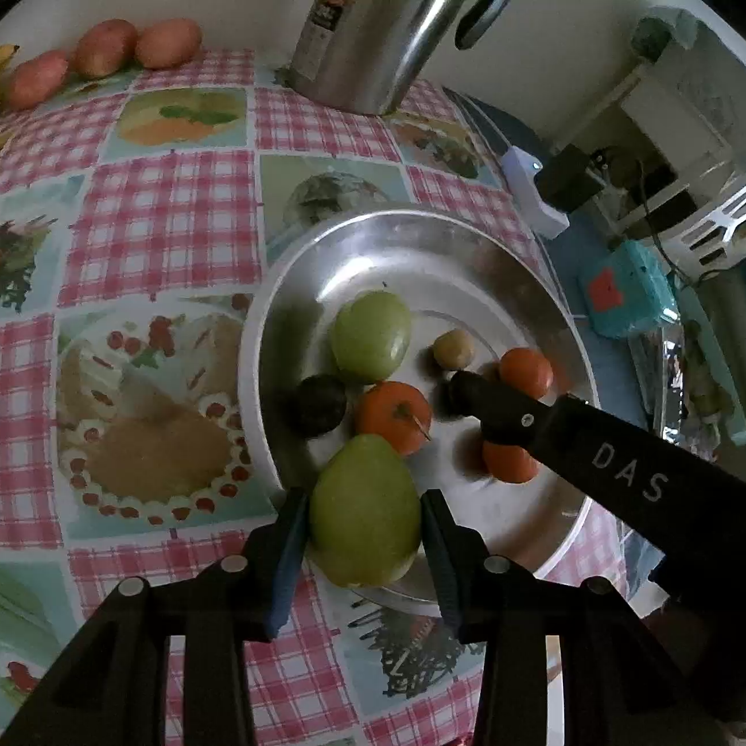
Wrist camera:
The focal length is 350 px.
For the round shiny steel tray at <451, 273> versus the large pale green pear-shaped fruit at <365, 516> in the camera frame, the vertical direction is up.
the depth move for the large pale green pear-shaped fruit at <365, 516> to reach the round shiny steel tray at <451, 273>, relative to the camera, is farther
